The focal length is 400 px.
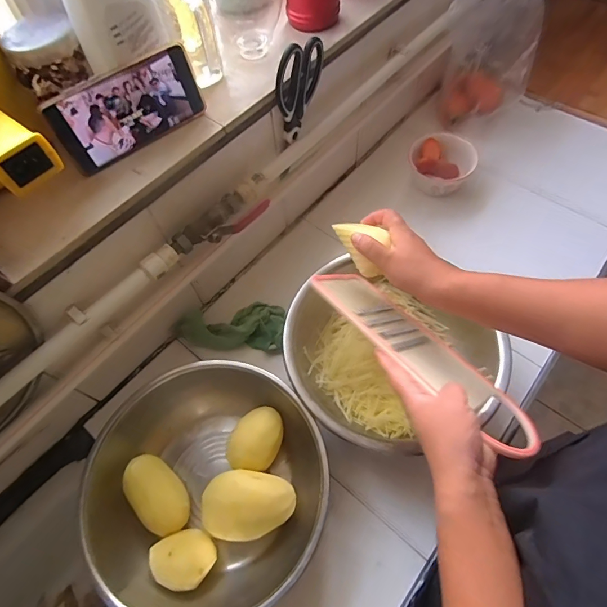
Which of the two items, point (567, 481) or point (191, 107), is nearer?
point (567, 481)

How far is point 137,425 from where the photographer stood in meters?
0.517

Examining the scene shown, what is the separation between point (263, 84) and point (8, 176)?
315 millimetres

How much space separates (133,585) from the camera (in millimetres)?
411

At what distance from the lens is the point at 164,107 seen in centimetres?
44.2

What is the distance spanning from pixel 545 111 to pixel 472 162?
0.273 meters

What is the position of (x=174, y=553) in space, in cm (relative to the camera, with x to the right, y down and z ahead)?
(-14.0, 27.2, 43.3)

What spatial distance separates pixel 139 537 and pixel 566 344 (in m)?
0.496

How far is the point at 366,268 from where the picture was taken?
1.425ft

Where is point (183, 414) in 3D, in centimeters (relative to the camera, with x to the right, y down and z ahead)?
(-15.8, 14.7, 52.6)

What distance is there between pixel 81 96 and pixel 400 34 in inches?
20.93

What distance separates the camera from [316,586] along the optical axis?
0.470 metres

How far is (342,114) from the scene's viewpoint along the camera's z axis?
0.601 metres

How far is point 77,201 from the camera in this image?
1.361 feet

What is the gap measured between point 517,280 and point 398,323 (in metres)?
0.136

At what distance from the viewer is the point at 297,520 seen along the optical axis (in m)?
0.476

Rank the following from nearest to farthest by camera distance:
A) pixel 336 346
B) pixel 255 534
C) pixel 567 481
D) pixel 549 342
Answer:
pixel 567 481 → pixel 549 342 → pixel 255 534 → pixel 336 346

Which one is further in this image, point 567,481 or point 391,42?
point 391,42

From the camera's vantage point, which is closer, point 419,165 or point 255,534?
point 255,534

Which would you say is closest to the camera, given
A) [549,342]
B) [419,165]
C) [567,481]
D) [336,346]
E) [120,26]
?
[567,481]

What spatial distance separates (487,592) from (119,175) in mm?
487

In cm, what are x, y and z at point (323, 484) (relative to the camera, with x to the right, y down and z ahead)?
(2.2, 19.8, 43.5)

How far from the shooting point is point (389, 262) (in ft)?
1.320
